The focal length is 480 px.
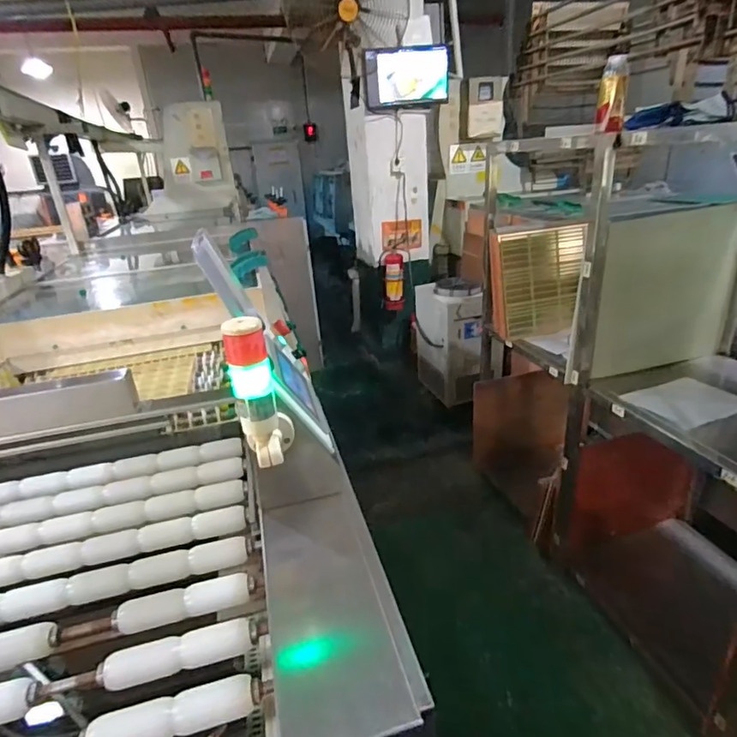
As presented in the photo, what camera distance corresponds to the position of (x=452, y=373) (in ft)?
9.522

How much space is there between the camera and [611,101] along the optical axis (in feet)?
4.367

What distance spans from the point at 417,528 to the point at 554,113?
67.66 inches

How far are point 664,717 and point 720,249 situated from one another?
1.418 metres

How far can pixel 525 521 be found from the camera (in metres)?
2.330

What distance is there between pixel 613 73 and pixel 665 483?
5.042 ft

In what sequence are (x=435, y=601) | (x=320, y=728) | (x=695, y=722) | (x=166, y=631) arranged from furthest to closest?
(x=435, y=601)
(x=695, y=722)
(x=166, y=631)
(x=320, y=728)

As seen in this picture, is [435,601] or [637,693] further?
[435,601]

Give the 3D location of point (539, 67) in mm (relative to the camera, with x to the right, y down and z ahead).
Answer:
(610, -1074, 1709)

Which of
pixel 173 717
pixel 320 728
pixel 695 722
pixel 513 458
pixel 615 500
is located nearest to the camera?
pixel 320 728

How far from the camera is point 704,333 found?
1.626 m

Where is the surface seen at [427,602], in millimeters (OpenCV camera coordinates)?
(214, 854, 1746)

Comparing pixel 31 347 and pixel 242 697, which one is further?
pixel 31 347

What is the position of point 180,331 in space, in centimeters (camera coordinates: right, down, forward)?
(-67.5, -13.4, 171.9)

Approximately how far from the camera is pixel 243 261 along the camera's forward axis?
1.947 meters

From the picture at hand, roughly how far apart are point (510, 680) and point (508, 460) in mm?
1033

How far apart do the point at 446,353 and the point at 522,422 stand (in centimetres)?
73.3

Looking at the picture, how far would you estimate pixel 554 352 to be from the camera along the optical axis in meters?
1.827

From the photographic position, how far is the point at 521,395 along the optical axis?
228.7cm

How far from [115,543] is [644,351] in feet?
5.415

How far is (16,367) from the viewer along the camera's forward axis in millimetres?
1585

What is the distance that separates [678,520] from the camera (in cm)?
195.1

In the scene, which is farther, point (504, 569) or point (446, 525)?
point (446, 525)
